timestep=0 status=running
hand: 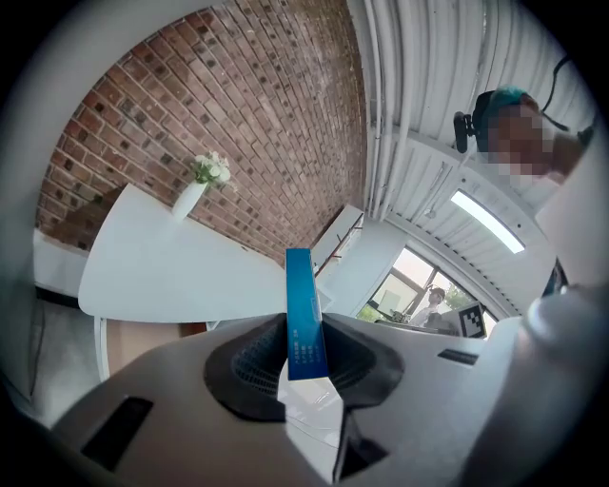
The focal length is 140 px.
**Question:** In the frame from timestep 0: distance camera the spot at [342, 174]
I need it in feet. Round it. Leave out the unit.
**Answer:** 5

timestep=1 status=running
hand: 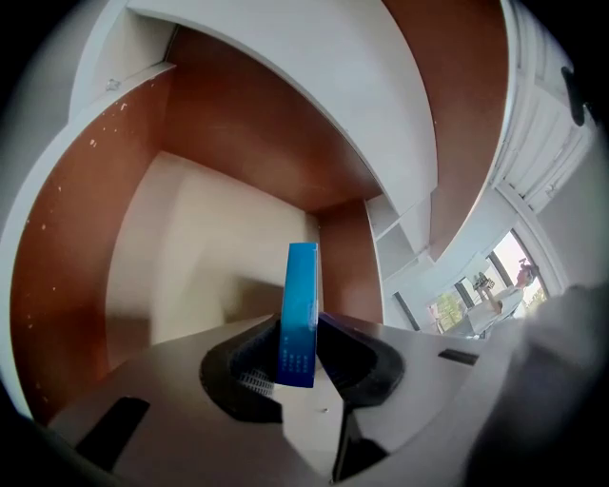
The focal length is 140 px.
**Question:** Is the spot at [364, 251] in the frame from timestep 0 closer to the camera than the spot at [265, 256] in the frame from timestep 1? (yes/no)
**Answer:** No

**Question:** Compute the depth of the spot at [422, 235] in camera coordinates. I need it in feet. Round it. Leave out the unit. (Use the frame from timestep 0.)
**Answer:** 8

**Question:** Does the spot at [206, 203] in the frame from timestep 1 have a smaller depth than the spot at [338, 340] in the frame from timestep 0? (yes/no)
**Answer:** No

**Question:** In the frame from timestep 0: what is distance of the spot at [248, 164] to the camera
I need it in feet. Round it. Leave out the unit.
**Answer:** 2

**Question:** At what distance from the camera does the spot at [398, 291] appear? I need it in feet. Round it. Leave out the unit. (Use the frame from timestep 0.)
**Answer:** 8

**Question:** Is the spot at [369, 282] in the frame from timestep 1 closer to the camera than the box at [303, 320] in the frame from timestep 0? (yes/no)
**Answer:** No

